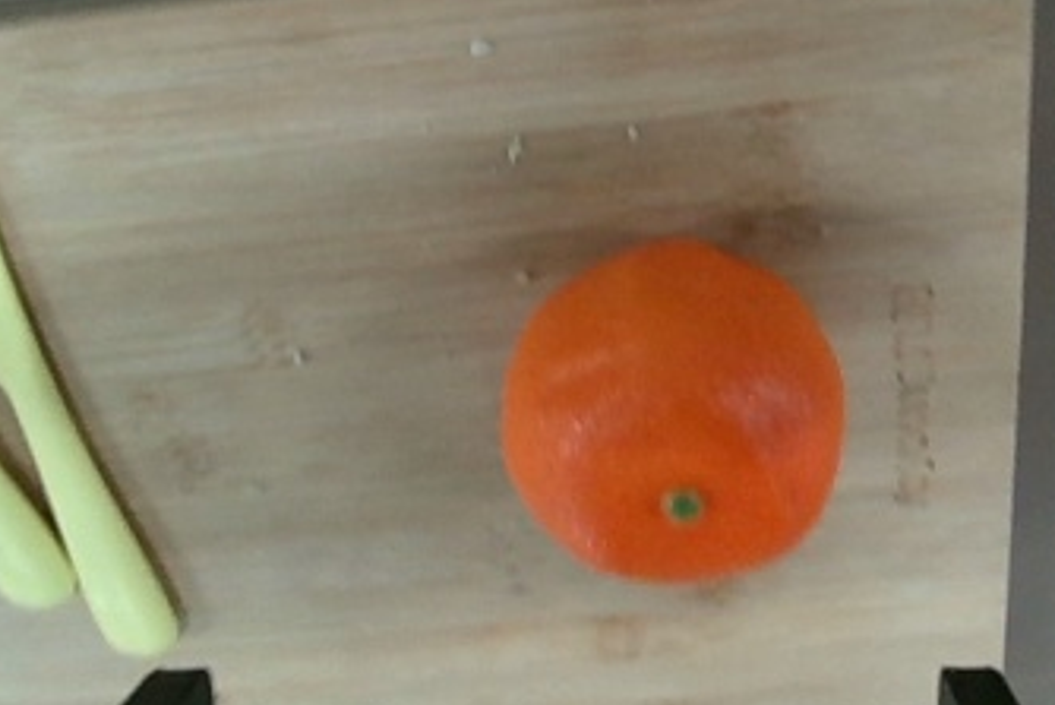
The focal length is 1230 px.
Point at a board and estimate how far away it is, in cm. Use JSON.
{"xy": [336, 188], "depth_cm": 27.1}
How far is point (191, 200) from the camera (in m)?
0.272
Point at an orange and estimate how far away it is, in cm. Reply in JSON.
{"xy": [677, 412], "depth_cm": 23.4}
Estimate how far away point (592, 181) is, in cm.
27.0
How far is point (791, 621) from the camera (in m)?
0.339
